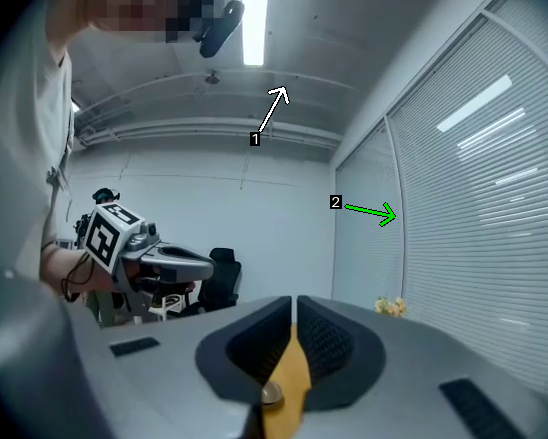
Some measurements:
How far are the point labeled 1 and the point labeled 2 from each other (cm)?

Going straight from the point labeled 1 to the point labeled 2 covers 231.2 cm.

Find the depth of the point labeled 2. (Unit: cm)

The point labeled 2 has a depth from the camera of 87.9 cm.

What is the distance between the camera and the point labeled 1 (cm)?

The point labeled 1 lies at roughly 186.6 cm from the camera.

